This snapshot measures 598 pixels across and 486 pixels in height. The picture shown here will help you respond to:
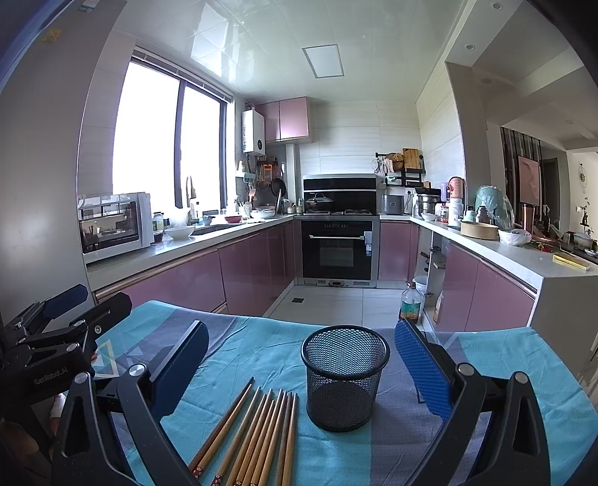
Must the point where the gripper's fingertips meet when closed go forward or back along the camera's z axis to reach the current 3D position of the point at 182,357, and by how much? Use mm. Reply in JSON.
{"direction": "back", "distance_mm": 50}

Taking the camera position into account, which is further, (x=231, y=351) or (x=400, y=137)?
(x=400, y=137)

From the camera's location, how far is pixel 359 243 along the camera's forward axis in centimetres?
235.6

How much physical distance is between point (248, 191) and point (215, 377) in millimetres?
2479

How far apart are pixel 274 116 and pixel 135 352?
9.734ft

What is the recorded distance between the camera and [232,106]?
2111 mm

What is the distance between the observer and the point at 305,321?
185.7cm

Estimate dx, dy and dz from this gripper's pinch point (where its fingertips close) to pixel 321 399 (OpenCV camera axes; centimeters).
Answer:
(2.0, 10.6, 7.0)

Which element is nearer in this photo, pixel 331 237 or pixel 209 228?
pixel 209 228

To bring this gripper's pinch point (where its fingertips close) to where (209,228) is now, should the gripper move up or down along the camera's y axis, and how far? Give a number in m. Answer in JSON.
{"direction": "up", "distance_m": 0.266}

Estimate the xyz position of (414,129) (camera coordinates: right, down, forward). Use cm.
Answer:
(144.7, -164.5, 233.4)

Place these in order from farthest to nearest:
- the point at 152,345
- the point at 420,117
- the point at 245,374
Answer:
the point at 420,117
the point at 152,345
the point at 245,374

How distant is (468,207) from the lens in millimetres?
1347

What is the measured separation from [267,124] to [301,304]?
7.355ft

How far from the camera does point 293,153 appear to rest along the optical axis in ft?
9.099

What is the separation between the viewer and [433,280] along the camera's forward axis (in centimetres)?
156.1

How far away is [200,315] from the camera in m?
0.459

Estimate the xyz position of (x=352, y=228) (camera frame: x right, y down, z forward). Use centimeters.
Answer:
(53.8, -30.9, 233.6)

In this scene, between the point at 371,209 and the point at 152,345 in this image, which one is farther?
the point at 371,209

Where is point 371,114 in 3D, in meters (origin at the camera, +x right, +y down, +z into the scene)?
(0.902, -1.844, 2.427)

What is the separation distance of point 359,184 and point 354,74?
1322mm

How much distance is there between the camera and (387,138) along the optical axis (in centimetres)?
246.5

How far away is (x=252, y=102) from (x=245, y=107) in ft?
0.618

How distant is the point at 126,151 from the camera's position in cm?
110.4

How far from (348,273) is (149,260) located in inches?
81.61

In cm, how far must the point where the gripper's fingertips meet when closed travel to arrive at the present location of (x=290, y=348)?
26.3

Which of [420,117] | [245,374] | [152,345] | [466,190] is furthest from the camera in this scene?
[420,117]
